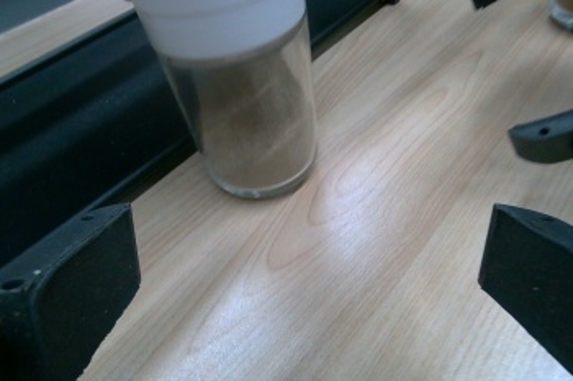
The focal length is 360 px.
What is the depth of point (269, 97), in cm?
13.4
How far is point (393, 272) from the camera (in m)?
0.146
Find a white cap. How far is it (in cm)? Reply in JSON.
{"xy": [198, 28], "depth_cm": 10.9}
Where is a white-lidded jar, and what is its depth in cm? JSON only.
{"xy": [231, 44], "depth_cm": 11.3}
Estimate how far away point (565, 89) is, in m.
0.199
